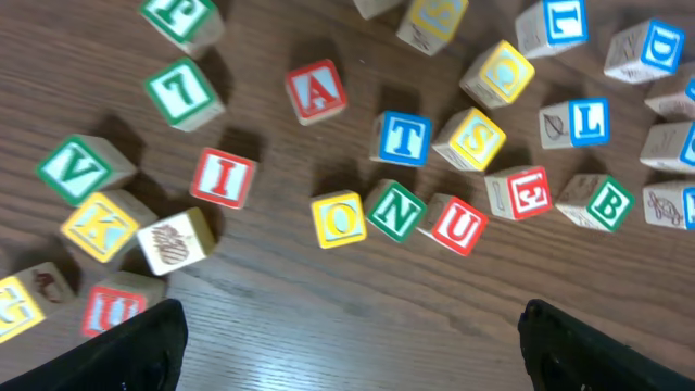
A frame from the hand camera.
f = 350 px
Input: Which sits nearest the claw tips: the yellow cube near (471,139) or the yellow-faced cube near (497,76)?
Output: The yellow cube.
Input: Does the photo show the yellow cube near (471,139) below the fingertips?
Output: No.
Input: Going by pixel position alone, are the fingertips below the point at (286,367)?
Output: No.
